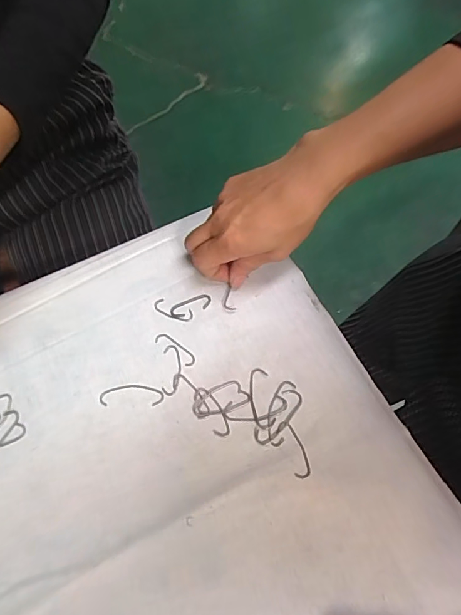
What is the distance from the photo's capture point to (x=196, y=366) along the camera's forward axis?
34.7 centimetres

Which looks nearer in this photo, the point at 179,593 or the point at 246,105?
the point at 179,593

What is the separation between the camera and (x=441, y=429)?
0.443 metres

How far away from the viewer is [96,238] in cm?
48.4

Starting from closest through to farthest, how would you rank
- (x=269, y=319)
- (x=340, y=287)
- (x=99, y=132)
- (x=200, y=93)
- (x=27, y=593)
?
(x=27, y=593)
(x=269, y=319)
(x=99, y=132)
(x=340, y=287)
(x=200, y=93)

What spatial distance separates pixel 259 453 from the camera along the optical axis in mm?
317

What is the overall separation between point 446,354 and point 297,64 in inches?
68.27

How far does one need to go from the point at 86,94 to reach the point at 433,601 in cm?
54.0

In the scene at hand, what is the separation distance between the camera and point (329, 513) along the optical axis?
11.75 inches

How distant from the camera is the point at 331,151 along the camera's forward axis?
30.1 cm

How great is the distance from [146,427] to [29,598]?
12.7cm

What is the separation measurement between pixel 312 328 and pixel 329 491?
0.407 feet

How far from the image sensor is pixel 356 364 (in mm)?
348

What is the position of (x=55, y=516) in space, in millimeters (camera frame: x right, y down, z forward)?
(-122, 146, 305)

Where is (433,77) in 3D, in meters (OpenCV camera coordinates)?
(0.140, -0.158, 0.299)

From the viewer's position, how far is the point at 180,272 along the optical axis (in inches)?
15.11

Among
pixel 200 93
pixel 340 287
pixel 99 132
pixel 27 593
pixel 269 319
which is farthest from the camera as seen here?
pixel 200 93

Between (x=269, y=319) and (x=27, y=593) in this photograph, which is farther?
(x=269, y=319)

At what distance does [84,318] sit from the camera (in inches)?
14.45

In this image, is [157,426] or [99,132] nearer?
[157,426]

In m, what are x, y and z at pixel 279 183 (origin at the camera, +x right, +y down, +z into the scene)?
(0.035, -0.088, 0.310)

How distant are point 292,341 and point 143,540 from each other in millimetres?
180

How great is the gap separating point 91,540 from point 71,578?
0.024m
